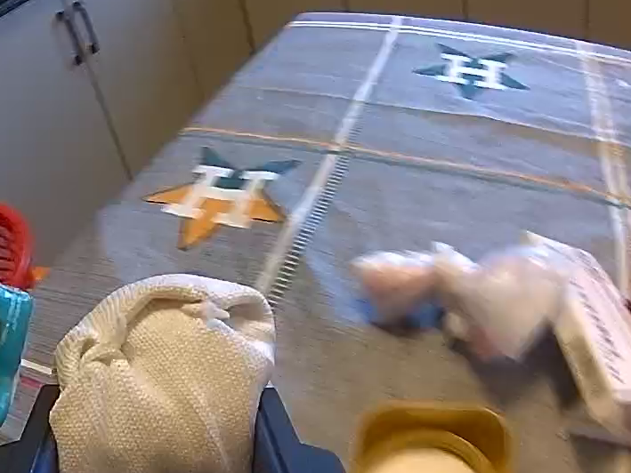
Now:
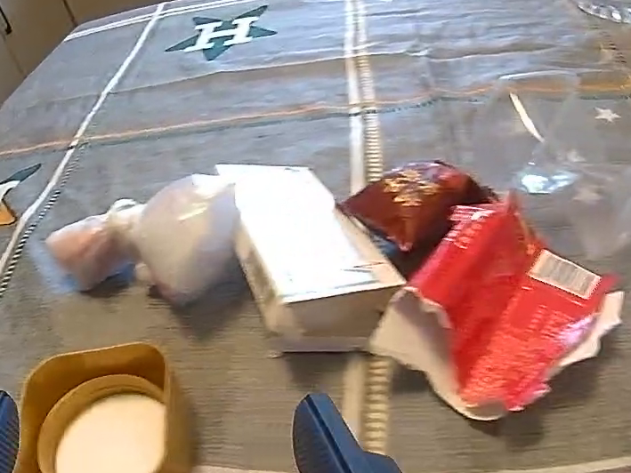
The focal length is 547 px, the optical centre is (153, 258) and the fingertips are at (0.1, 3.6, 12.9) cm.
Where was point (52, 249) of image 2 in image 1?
[361, 275]
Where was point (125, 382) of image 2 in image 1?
[443, 439]
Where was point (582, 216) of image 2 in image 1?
out of view
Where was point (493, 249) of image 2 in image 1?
out of view
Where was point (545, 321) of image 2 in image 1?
out of view
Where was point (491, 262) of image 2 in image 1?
out of view
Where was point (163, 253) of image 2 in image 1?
[508, 320]
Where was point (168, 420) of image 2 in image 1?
out of view
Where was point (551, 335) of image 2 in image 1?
out of view
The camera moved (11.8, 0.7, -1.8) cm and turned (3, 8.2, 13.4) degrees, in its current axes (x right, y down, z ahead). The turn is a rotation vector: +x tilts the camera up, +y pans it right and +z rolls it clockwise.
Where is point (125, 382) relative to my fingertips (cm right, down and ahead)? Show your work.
Same point in image 1: (443, 439)
Lens distortion: too large to triangulate
Depth by eye: about 22.5 cm
Right of the camera = (x - centre x) * depth / focal length = (125 - 153) * 22.5 / 547 = -1.2 cm
Down from the camera = (y - centre y) * depth / focal length = (382 - 258) * 22.5 / 547 = 5.1 cm
From the fingertips = (right, down, depth) - fingertips = (-1.2, 5.1, 22.5) - (0.1, 3.6, 12.9) = (-1.3, 1.5, 9.6) cm
Between the fingers? no
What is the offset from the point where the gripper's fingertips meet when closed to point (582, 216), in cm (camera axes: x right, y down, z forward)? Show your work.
Same point in image 1: out of view, so can't triangulate
Depth by eye: about 20.4 cm
Right of the camera: about 20.8 cm
Down from the camera: about -2.0 cm
From the fingertips = (right, down, depth) - fingertips = (20.8, -2.0, 20.4) - (0.1, 3.6, 12.9) = (20.7, -5.6, 7.5) cm
Between the fingers? no
